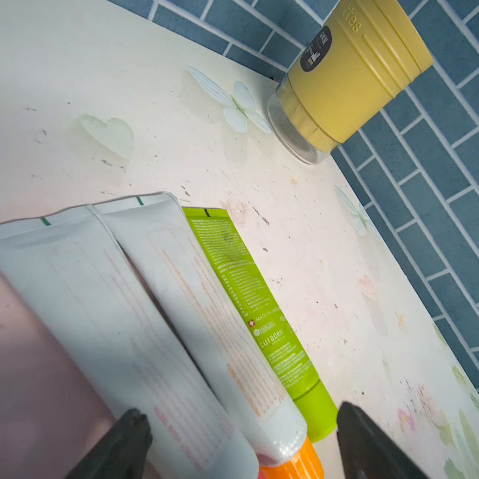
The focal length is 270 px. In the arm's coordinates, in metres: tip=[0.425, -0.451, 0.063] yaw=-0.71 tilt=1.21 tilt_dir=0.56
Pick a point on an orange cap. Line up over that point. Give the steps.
Orange cap: at (294, 465)
Where the gripper would land: (201, 414)
Offset right in the image ≈ 0.050 m
Offset up in the image ≈ -0.017 m
Image right, in the arm's axes = (cos(yaw), sin(yaw)) = (cos(-0.71), sin(-0.71)) = (0.758, -0.652)
Image up, in the arm's axes = (-sin(yaw), cos(yaw)) = (0.652, 0.758)
Move = offset right × image right + offset up × image up = 0.050 × (0.758, -0.652) + (-0.017) × (0.652, 0.758) = (0.027, -0.045) m
New position = tip + move = (0.425, -0.451) + (0.027, -0.045) = (0.452, -0.496) m
Distance to move = √(0.027² + (-0.045)²) = 0.052 m
Already lined up (within 0.02 m)? 0.052 ≥ 0.02, so no
